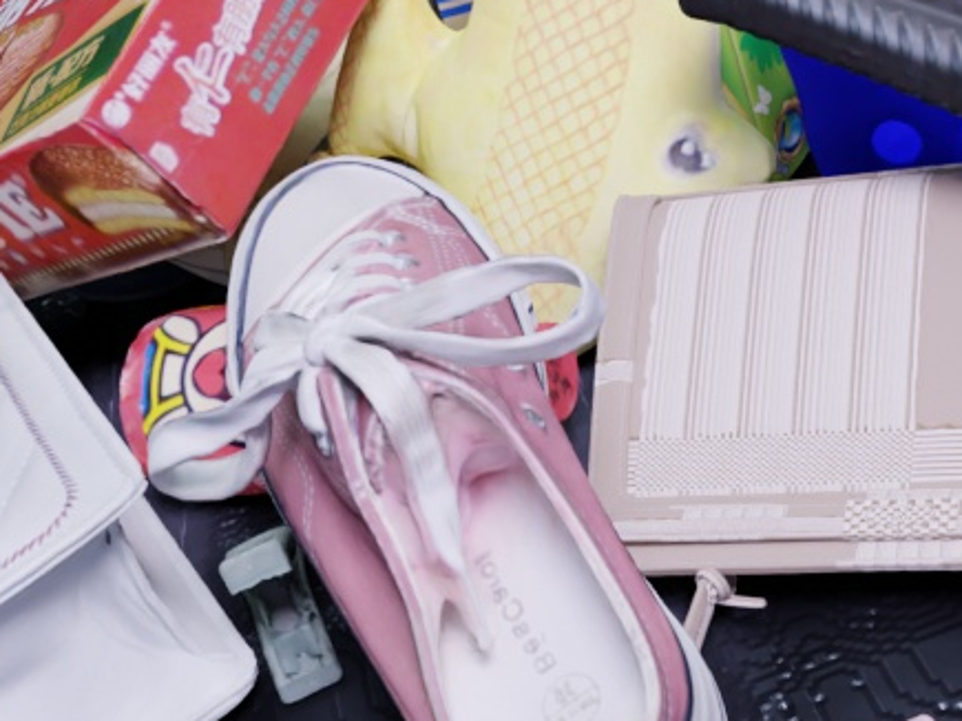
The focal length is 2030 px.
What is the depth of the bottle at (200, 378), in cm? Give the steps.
Opposite edges: (115, 401), (582, 401)
True span ~ 14.1 cm
Span in the image = 582 - 115 = 467 px
Distance = focal length * true span / span in the image = 2030 * 14.1 / 467 = 61.3 cm
